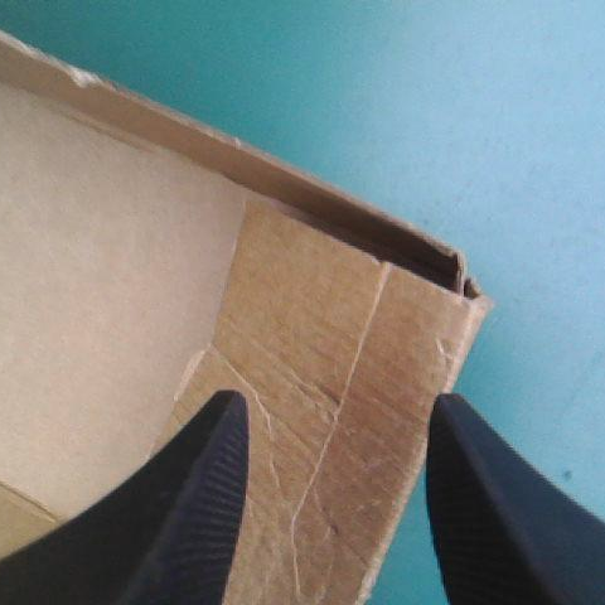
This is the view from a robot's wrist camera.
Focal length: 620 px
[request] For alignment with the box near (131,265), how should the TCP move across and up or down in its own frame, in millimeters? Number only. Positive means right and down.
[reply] -95, 27
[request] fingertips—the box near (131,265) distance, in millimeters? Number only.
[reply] 199
